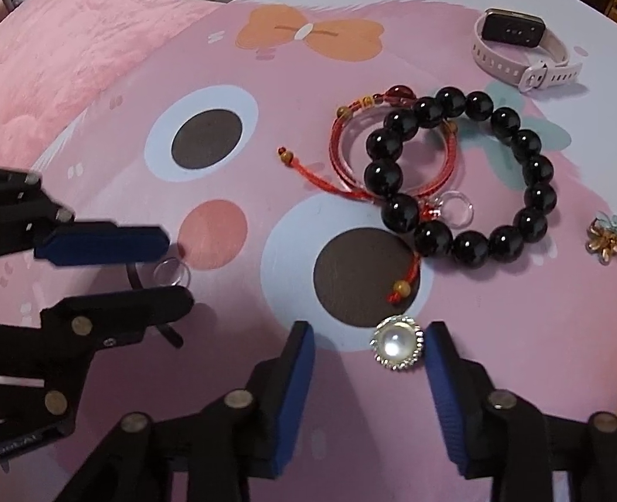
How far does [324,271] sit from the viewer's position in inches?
5.56

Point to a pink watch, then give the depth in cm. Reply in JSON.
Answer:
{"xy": [514, 36], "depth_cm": 17.4}

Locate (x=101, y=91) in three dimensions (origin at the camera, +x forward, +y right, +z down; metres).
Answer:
(0.440, -0.326, -0.230)

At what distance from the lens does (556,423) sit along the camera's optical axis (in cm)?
6.3

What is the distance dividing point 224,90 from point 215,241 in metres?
0.098

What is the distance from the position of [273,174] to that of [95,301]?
3.78 inches

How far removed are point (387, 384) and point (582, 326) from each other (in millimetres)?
85

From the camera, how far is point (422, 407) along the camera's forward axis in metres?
0.116

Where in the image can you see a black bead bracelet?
(541, 168)

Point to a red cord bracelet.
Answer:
(336,139)

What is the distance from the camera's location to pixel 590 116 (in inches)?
5.99

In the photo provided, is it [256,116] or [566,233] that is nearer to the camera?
[566,233]

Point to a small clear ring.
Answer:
(456, 206)

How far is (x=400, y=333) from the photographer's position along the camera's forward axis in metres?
0.127

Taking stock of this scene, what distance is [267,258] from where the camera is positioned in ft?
0.484

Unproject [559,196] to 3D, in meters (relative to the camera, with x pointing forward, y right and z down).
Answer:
(0.137, 0.117, -0.025)

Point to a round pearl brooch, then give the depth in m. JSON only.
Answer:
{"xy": [397, 344], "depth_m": 0.125}

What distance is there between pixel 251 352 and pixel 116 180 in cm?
12.6

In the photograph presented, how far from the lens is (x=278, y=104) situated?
0.181 meters

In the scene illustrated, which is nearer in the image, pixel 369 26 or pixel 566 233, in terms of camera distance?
pixel 566 233

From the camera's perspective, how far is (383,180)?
5.17 inches

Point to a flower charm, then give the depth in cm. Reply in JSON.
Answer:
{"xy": [605, 236], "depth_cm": 11.8}

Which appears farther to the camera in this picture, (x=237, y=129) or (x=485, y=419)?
(x=237, y=129)
